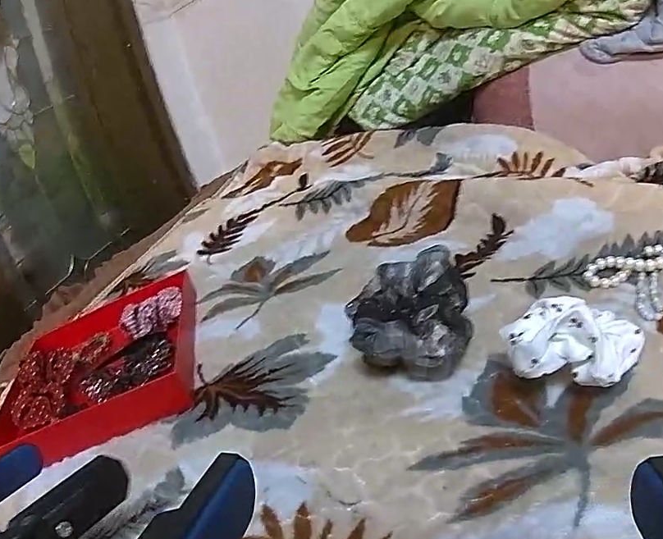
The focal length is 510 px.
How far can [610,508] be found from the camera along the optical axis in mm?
187

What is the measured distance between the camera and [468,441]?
11.08 inches

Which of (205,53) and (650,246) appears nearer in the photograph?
(650,246)

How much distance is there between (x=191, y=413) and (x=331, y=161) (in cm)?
53.1

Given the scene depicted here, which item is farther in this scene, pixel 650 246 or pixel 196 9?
pixel 196 9

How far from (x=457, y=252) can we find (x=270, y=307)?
0.659ft

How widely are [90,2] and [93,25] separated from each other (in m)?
0.068

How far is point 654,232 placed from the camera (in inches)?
15.70

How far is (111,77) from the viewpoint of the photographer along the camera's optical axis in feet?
3.768

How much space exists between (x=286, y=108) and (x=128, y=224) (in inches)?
21.98

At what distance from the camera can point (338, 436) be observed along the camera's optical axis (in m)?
0.318

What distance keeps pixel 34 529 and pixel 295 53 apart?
39.08 inches

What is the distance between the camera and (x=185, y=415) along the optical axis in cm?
39.4

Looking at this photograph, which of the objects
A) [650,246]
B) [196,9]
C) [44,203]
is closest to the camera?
[650,246]

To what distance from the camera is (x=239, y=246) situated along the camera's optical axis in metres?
0.706

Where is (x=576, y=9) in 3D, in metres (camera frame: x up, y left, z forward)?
(0.362, -0.305, 0.556)

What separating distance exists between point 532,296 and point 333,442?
204 mm

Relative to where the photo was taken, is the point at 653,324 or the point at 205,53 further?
the point at 205,53

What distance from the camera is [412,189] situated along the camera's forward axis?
0.589m

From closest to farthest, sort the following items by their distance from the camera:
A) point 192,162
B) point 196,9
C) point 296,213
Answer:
point 296,213, point 196,9, point 192,162

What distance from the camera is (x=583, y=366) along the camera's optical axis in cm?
26.8

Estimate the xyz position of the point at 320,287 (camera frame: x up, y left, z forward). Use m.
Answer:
(-0.018, 0.012, 0.521)

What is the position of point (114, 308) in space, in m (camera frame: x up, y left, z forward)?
(-0.042, 0.279, 0.599)
